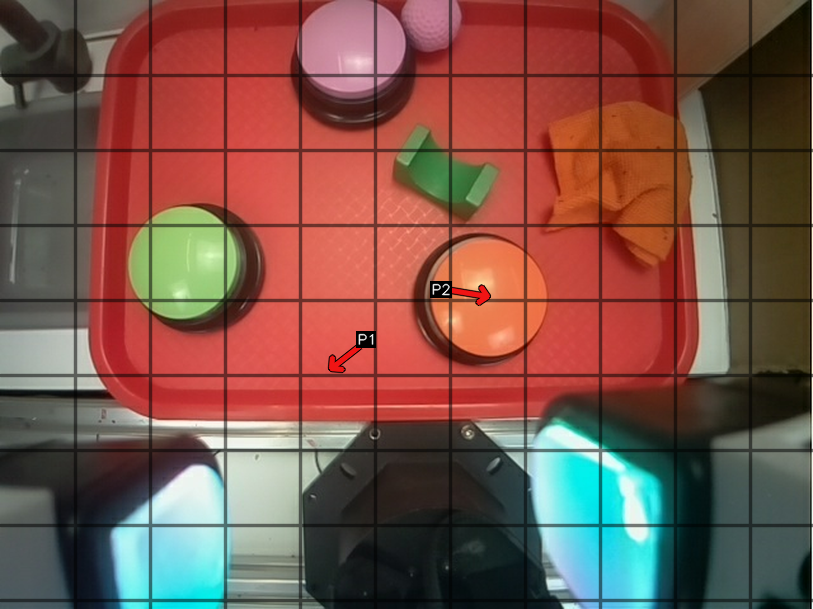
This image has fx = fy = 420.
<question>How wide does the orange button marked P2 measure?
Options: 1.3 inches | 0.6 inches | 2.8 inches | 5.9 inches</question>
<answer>2.8 inches</answer>
